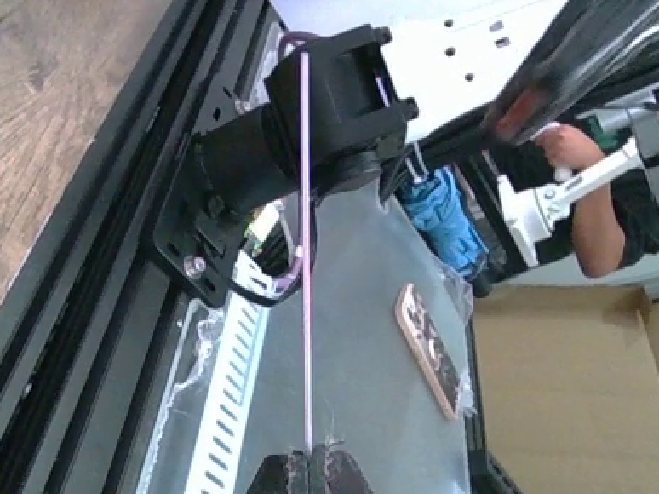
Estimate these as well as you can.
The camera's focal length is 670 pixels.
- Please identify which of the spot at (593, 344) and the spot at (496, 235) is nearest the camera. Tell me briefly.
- It's the spot at (496, 235).
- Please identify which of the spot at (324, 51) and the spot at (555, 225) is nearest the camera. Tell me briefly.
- It's the spot at (324, 51).
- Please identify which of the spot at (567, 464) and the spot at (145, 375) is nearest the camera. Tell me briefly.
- It's the spot at (145, 375).
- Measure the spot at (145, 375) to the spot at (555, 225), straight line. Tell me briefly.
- I'd say 1.27 meters.
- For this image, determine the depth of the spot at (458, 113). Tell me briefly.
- Roughly 0.39 meters.
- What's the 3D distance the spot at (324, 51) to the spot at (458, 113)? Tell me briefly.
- It comes to 0.08 meters.
